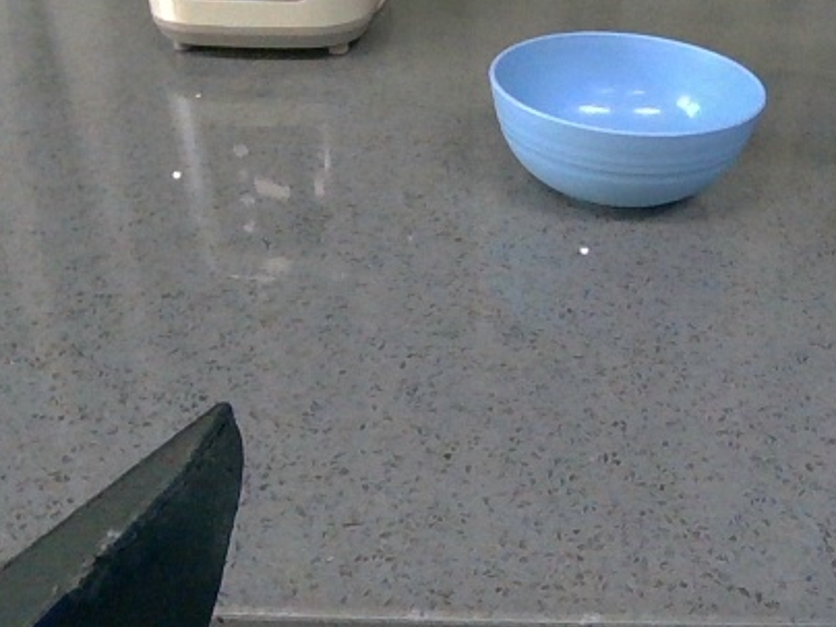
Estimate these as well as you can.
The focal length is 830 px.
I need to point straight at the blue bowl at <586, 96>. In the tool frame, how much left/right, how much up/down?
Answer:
right: 4.0 cm / down: 8.2 cm
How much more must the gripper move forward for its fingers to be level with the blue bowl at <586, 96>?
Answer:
about 37.1 cm
